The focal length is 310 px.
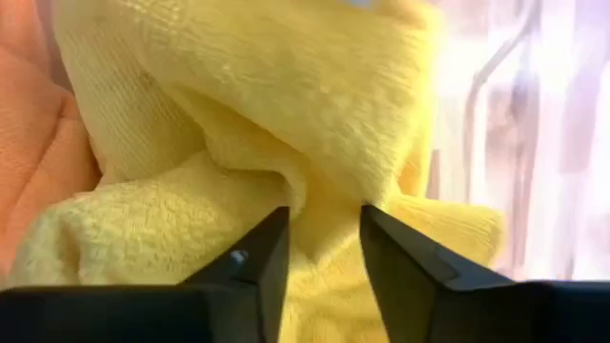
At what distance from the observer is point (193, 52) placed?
89mm

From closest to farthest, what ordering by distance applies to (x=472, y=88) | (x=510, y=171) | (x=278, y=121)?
(x=278, y=121) < (x=472, y=88) < (x=510, y=171)

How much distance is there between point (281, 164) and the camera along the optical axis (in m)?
0.104

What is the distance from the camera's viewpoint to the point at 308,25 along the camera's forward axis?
9.5cm

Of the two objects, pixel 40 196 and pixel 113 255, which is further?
pixel 40 196

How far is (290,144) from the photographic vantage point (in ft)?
0.331

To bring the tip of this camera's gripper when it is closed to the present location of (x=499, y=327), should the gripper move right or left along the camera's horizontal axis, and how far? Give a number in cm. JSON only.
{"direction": "right", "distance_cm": 1.7}

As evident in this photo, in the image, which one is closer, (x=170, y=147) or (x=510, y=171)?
(x=170, y=147)

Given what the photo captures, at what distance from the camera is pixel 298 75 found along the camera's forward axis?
0.093 m

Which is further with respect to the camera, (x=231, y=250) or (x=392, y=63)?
(x=392, y=63)

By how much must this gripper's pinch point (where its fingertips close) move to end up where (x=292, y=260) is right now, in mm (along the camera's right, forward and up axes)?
(-15, 7, -15)

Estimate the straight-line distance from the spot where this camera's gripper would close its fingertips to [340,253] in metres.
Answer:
0.027

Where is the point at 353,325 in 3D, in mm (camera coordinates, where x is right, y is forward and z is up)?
(24, 150, -75)

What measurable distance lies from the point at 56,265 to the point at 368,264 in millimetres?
87

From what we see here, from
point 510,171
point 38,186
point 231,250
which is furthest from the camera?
point 510,171

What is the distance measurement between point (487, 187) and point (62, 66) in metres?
0.292

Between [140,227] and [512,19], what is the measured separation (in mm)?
277

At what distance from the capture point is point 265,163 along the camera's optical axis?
0.104 m

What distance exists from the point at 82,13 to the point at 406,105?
0.108 metres

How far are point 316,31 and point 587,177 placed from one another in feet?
1.118

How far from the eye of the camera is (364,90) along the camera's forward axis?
97mm

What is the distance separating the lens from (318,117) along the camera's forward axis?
0.310 ft

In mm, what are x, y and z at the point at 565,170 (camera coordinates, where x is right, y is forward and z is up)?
(242, 285, 0)

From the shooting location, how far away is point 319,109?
9.4 cm

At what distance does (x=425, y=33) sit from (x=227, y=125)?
72 millimetres

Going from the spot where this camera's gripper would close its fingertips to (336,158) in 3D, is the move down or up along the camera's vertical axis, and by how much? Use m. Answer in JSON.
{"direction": "up", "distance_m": 0.022}

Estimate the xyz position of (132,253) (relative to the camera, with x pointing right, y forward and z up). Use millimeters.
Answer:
(-48, 87, -23)
